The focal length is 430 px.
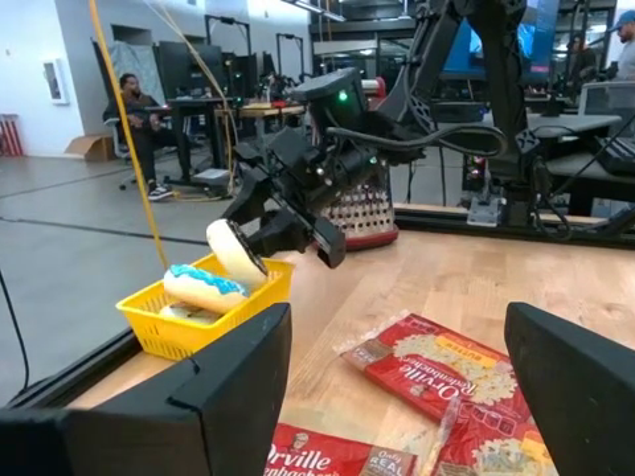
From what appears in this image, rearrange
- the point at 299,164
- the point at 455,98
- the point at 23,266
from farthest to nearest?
1. the point at 23,266
2. the point at 455,98
3. the point at 299,164

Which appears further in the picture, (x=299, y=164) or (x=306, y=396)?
(x=299, y=164)

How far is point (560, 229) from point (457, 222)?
0.167 metres

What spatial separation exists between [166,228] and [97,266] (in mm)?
738

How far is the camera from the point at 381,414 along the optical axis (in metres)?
0.332

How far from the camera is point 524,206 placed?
2.256 feet

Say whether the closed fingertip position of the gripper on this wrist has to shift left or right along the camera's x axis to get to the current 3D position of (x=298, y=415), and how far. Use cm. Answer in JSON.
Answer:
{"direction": "left", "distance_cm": 3.5}

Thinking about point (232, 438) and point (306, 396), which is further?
point (306, 396)

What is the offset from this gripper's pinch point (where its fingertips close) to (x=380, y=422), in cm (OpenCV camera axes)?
(2.8, 12.2, 21.6)

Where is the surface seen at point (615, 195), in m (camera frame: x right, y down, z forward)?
(0.626, -0.091, 0.840)

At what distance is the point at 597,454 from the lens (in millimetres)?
68

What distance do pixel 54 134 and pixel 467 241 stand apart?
6.295 metres

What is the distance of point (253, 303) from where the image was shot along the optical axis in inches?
16.30

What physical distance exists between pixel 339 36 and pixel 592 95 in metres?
3.411

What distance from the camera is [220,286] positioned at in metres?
0.403

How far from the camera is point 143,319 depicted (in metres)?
0.403

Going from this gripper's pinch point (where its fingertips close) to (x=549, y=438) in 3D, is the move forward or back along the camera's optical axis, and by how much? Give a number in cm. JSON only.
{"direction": "back", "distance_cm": 2.5}

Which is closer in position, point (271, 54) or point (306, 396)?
point (306, 396)

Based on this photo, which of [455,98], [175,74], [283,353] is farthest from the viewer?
[175,74]

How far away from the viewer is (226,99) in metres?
3.993

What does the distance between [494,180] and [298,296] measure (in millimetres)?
413

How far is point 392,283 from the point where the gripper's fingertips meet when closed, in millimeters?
454

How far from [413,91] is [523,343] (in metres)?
0.469

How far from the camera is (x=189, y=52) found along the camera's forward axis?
3961 mm

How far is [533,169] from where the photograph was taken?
66.0cm

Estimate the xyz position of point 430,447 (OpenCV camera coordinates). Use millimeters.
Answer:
(81, 150, 297)

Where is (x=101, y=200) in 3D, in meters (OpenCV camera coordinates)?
(-2.048, -0.358, 4.283)
